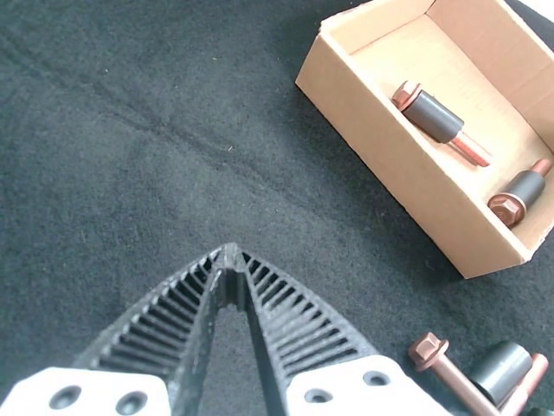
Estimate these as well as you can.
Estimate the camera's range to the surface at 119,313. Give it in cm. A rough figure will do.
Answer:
15 centimetres
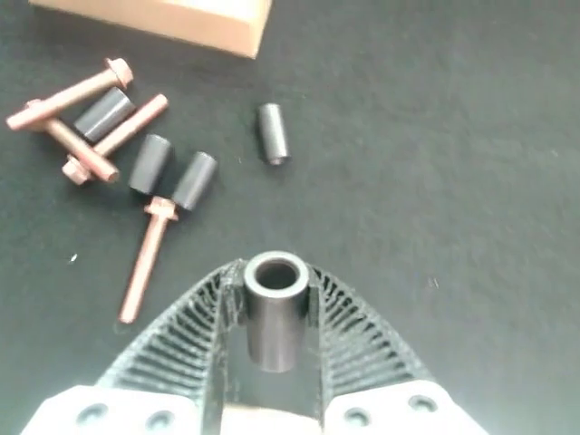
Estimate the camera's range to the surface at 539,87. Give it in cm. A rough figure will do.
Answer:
30 centimetres
